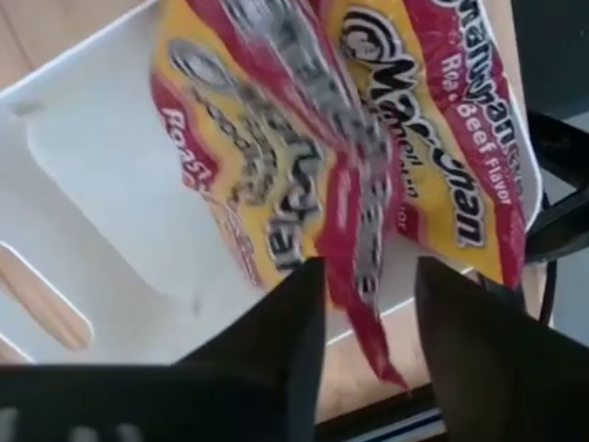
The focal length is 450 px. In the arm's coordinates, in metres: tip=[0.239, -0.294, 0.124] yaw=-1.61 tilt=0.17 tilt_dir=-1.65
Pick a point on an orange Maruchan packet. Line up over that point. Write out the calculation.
Orange Maruchan packet: pixel (397, 0)
Where the gripper would land: (309, 149)
Error right in the image: about 0.010 m
Error up in the image: about 0.063 m
Image right, in the arm's axes = (cos(yaw), sin(yaw)) = (cos(-1.61), sin(-1.61)) = (-0.039, -0.999)
Image up, in the arm's axes = (-sin(yaw), cos(yaw)) = (0.999, -0.039)
Move = error right * image right + error up * image up = 0.010 * (-0.039, -0.999) + 0.063 * (0.999, -0.039) = (0.063, -0.012) m
New position = tip + move = (0.239, -0.294) + (0.063, -0.012) = (0.302, -0.306) m
Distance to move = sqrt(0.063^2 + (-0.012)^2) = 0.064 m
Lined up to begin with (within 0.02 m)? 0.064 >= 0.02, so no
